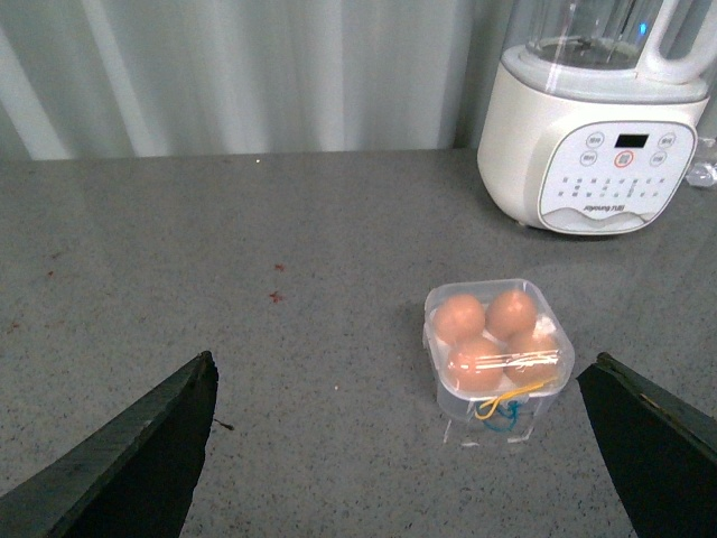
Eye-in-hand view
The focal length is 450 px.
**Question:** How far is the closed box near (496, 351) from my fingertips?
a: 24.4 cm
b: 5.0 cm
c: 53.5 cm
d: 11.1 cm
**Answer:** a

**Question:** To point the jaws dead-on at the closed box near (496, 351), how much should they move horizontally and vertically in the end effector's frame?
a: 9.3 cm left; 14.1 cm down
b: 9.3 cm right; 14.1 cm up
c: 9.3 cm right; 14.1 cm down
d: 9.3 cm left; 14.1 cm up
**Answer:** c

